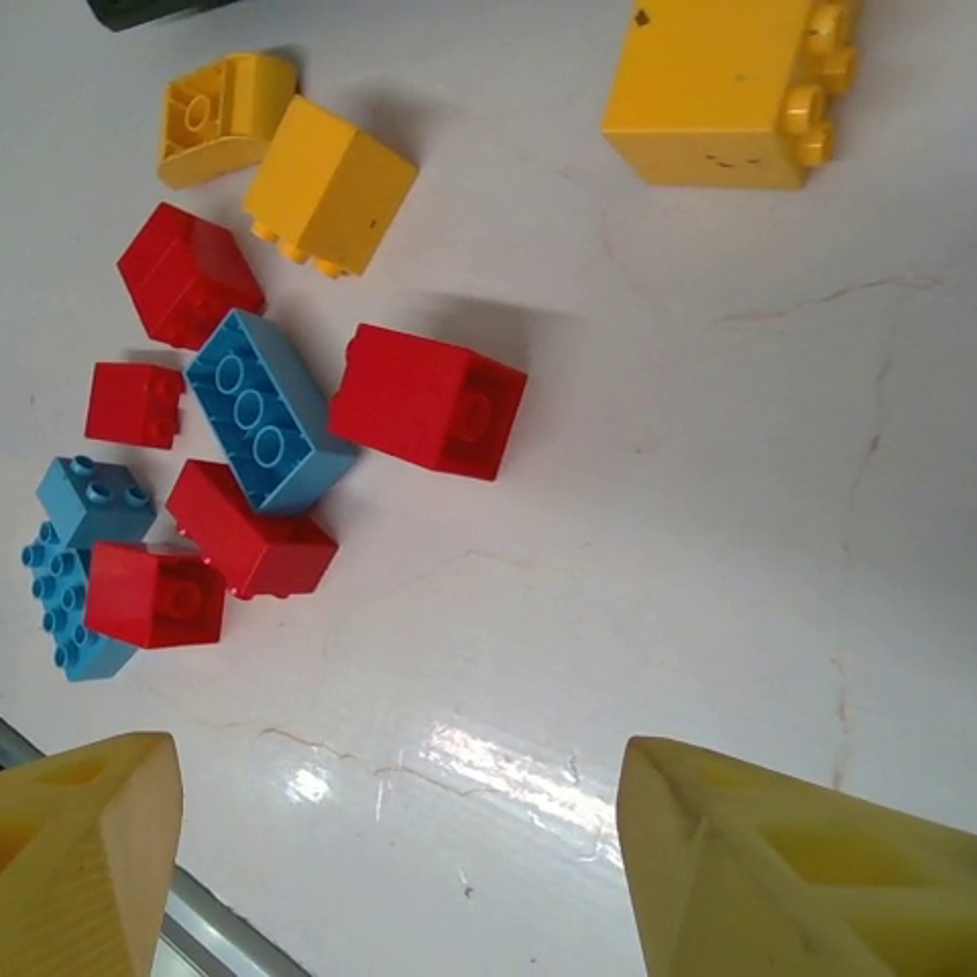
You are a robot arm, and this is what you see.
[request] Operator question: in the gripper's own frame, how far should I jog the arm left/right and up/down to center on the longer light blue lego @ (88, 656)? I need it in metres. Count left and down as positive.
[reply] +0.12, +0.12
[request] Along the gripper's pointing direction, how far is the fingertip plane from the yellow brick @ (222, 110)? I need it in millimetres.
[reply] 237
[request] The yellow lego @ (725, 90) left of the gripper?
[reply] No
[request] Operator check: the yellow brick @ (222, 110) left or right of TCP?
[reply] left
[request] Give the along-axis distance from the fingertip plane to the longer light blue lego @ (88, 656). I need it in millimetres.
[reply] 172
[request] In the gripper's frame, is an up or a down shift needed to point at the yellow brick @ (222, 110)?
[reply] up
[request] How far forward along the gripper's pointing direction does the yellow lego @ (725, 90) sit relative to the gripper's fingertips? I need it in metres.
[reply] 0.12
